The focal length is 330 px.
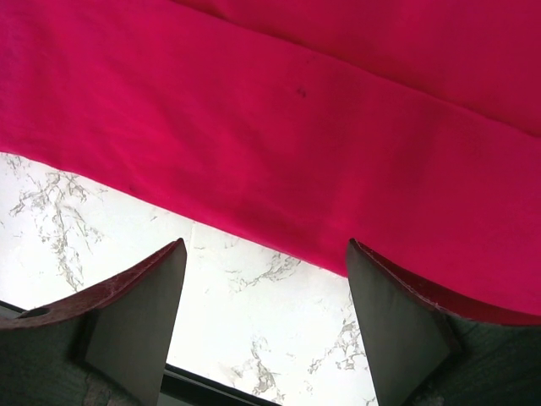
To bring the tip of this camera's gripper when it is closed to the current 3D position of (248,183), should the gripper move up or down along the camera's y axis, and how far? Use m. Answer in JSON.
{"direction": "up", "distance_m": 0.032}

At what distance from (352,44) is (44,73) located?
170mm

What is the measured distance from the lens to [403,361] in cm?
8.7

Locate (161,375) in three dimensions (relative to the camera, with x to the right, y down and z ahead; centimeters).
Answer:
(-3.8, 6.1, 11.7)

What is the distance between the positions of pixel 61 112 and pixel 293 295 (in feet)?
0.586

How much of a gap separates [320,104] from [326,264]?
3.55 inches

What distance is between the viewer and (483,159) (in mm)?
153

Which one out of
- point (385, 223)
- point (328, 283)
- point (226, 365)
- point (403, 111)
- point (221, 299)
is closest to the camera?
point (403, 111)

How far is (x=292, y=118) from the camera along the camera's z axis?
16.6 centimetres

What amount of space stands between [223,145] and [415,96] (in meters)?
0.098

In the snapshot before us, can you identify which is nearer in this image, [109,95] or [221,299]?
[109,95]

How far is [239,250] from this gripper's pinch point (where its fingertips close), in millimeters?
61

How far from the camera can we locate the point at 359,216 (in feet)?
0.580

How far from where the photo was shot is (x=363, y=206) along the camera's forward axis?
17.4 centimetres

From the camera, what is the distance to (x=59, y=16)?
0.564ft

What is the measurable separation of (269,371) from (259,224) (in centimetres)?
12.0

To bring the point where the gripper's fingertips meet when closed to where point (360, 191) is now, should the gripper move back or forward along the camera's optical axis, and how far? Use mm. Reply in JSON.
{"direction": "forward", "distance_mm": 23}

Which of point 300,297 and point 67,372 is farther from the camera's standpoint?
point 300,297

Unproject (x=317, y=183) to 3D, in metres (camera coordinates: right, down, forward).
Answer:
(0.026, -0.010, 0.176)

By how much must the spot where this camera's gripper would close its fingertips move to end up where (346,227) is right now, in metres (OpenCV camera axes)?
(0.044, -0.007, 0.032)

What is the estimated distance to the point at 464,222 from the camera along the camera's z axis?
165 millimetres

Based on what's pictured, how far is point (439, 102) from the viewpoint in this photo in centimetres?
14.9

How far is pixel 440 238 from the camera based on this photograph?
6.73 inches

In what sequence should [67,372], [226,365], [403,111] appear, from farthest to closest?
1. [226,365]
2. [403,111]
3. [67,372]

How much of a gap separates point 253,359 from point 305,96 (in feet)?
0.607

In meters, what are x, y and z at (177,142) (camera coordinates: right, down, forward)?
(-0.052, -0.034, 0.185)

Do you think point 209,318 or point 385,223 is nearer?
point 385,223
